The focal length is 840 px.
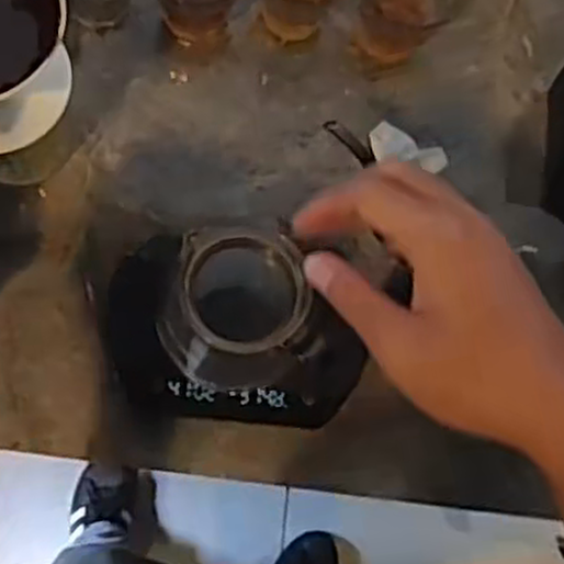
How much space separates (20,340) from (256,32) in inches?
12.23

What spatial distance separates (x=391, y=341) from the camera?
0.366 meters

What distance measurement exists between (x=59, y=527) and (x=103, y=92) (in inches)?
41.32

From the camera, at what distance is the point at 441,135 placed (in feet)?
2.187

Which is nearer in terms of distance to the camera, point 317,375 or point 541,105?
point 317,375

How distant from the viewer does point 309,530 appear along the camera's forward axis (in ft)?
4.912

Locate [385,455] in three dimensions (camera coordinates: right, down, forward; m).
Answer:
(0.068, 0.115, 0.587)

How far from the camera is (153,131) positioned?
0.637 m

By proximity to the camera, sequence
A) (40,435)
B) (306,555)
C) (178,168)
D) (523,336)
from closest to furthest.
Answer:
(523,336), (40,435), (178,168), (306,555)

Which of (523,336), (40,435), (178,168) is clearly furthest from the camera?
(178,168)

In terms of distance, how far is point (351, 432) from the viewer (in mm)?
590

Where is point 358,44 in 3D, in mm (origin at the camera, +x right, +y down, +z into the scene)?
(61, -193, 670)

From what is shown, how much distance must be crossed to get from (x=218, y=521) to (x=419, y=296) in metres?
1.203

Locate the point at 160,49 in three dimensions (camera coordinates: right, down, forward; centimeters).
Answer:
(-9.9, -18.9, 65.8)

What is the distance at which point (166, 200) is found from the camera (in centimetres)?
63.6

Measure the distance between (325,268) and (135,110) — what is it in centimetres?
30.9

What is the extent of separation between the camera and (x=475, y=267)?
353mm

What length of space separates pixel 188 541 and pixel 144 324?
97.4 centimetres

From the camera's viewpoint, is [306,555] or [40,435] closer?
[40,435]

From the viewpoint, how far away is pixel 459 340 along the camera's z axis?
0.353 metres

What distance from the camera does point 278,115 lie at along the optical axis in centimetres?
65.4

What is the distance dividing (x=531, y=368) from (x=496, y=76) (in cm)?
39.3

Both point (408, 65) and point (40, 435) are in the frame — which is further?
point (408, 65)
